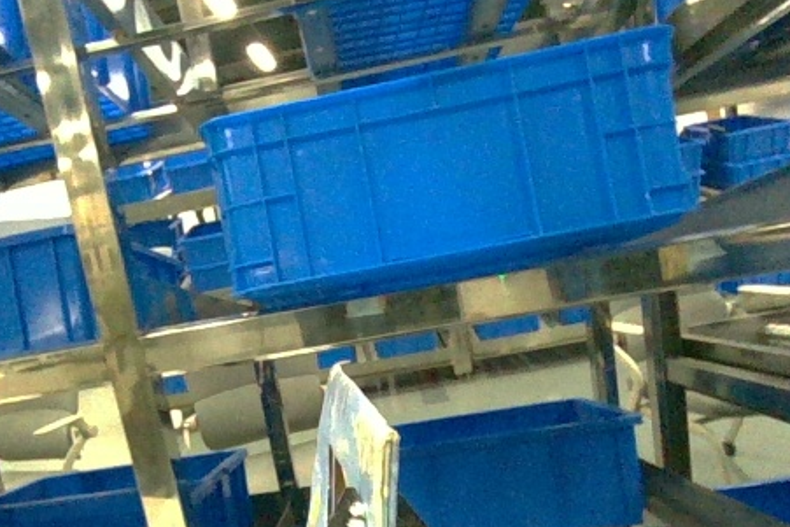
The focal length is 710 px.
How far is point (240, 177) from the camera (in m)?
0.609
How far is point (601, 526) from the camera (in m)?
1.012
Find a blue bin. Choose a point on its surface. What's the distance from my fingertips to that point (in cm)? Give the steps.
Where the fingertips would meet: at (369, 515), depth ≈ 10.0 cm
Blue bin: at (386, 156), depth ≈ 59.7 cm
Ahead = object depth - fingertip depth = 59.7 - 10.0 = 49.7 cm
Right of the fingertips ≈ 5.7 cm
Down from the fingertips ≈ -19.0 cm
Distance = √(ahead² + right² + down²) = √(49.7² + 5.7² + (-19.0)²) = 53.5 cm
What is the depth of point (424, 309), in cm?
58.7
